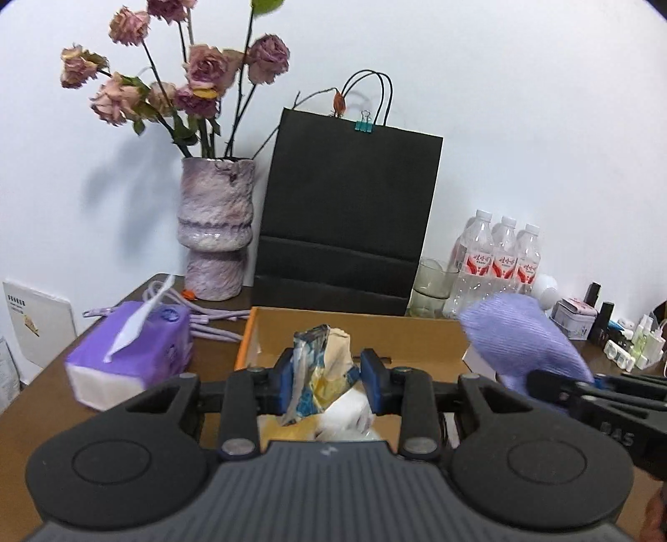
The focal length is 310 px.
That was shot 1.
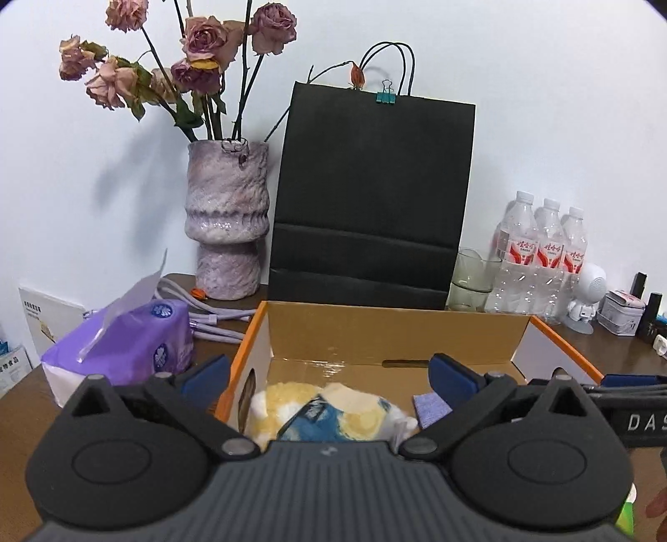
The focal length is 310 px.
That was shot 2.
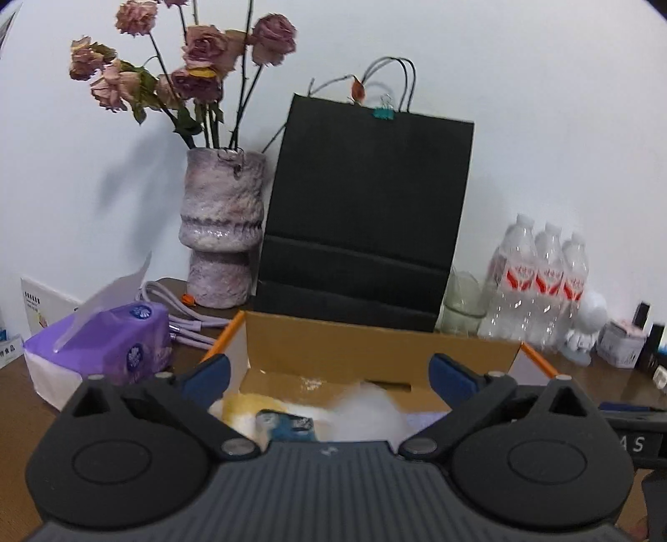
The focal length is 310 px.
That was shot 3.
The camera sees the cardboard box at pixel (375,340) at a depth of 32 centimeters.
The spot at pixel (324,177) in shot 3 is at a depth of 39 centimeters.
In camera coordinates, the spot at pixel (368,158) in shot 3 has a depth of 38 centimeters.
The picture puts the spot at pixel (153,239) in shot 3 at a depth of 58 centimeters.
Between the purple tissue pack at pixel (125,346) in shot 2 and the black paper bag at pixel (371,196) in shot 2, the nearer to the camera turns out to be the purple tissue pack.
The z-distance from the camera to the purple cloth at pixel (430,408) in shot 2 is 27 centimeters.
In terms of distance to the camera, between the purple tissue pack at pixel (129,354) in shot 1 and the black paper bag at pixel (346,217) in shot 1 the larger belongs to the black paper bag.
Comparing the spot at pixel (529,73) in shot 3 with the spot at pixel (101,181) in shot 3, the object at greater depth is the spot at pixel (101,181) in shot 3.
